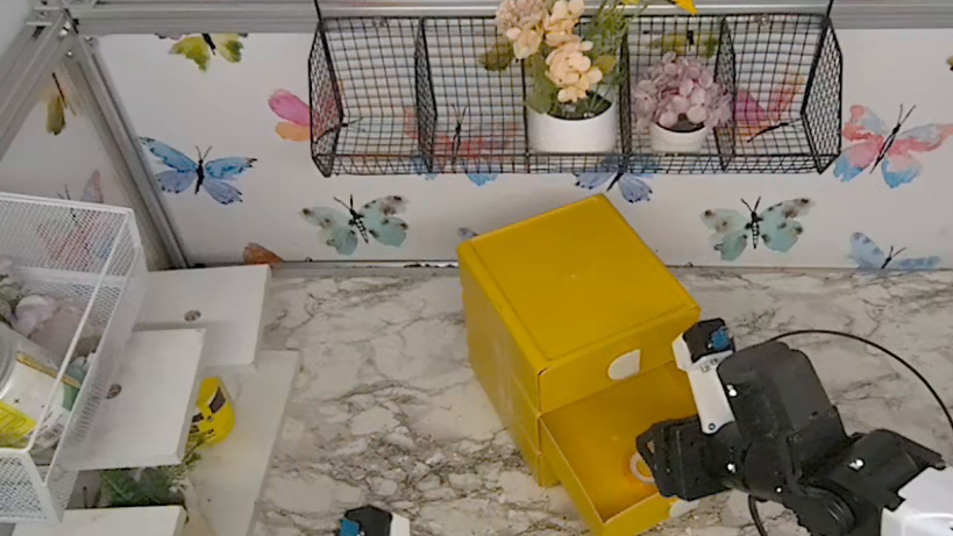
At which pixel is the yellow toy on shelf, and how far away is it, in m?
(214, 406), 0.992 m
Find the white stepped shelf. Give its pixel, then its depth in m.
(213, 412), 0.997 m
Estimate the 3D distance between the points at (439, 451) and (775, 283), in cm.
52.8
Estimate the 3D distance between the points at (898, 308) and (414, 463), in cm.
68.4
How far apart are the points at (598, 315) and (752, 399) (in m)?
0.28
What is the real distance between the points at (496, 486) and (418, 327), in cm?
27.4
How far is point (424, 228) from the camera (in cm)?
122.9
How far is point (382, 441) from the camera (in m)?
1.06
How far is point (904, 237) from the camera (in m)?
1.22
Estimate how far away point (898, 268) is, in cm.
125.9
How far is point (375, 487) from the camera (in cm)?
102.5
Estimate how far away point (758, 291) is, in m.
1.22
